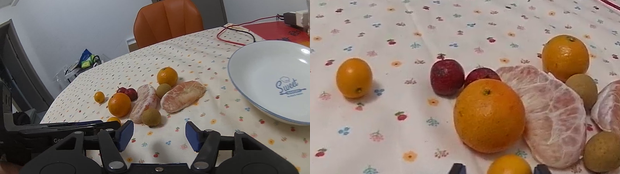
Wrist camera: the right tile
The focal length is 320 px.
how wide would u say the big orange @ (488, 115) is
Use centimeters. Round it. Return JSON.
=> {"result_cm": 4}
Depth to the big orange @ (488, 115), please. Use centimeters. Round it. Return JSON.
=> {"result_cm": 18}
